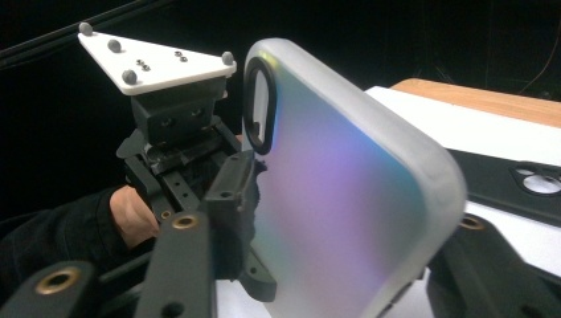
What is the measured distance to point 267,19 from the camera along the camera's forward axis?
110.2cm

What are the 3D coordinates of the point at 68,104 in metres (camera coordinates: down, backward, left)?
(-0.169, -0.891, 0.661)

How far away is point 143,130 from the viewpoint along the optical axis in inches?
7.32

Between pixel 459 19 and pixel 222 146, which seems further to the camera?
pixel 459 19

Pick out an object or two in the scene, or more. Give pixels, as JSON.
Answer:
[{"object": "case", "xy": [338, 199]}]

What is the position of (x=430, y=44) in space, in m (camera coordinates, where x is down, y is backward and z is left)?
(-0.550, -1.383, -0.730)

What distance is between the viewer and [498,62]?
1302 millimetres

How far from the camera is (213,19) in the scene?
1.009 m

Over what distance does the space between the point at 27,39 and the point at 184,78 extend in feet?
3.161

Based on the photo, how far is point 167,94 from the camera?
175 millimetres

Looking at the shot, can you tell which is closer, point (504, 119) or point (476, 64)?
point (504, 119)

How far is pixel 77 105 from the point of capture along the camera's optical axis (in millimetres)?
903

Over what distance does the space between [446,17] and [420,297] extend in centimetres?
143.2

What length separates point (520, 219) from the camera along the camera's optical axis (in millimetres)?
278

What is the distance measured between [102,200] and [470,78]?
5.327 ft

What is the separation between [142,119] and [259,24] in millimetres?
1036

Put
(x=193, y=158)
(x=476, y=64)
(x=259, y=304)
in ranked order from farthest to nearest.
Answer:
(x=476, y=64)
(x=259, y=304)
(x=193, y=158)

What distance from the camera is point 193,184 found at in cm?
19.6
